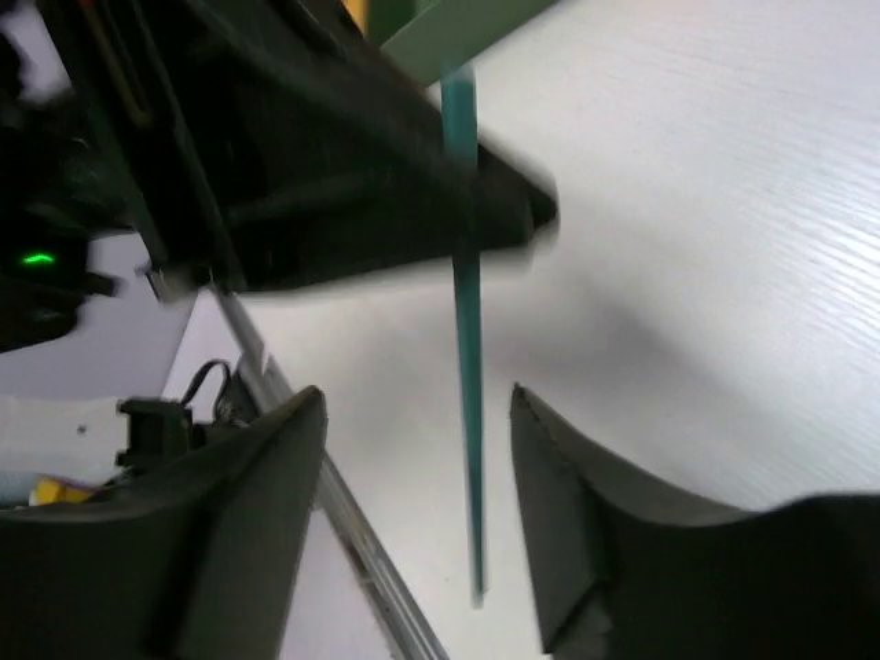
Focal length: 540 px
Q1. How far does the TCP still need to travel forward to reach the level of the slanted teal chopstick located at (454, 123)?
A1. 4.0 cm

